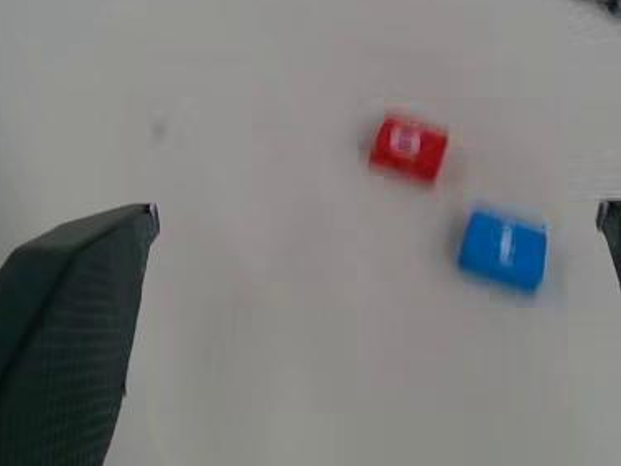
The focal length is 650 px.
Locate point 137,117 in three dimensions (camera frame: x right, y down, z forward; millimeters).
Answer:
(-80, -54, 303)

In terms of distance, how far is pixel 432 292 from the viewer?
266mm

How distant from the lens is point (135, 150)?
0.950 ft

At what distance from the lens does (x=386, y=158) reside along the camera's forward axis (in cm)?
29.5

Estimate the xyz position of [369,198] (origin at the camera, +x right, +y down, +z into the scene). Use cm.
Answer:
(2.7, -1.6, 29.5)

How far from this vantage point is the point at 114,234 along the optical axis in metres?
0.09

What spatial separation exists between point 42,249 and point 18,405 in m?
0.02

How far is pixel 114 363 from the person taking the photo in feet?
0.29

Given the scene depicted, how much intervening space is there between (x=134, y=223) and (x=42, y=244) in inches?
0.74

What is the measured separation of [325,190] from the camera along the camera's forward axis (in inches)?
11.64

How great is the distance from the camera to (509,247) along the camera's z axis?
0.860ft

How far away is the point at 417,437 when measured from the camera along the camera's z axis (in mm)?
224

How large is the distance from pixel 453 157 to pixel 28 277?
0.27m

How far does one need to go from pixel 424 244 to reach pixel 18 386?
231 millimetres

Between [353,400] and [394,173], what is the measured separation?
0.12 m

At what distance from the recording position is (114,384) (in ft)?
0.29

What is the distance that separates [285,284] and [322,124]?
9.8 cm

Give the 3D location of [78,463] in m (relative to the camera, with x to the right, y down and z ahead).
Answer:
(-0.026, 0.026, 0.078)
